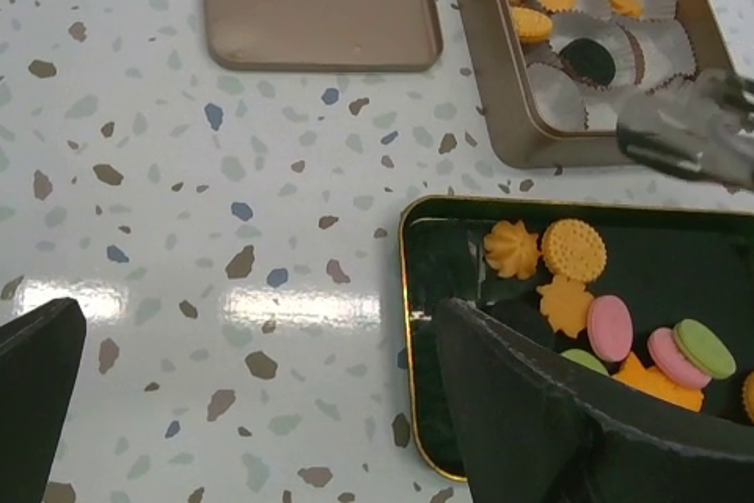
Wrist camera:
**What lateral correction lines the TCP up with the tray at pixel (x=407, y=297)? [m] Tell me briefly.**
0.084 m right, roughly.

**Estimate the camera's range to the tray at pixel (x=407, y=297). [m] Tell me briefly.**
Roughly 0.393 m.

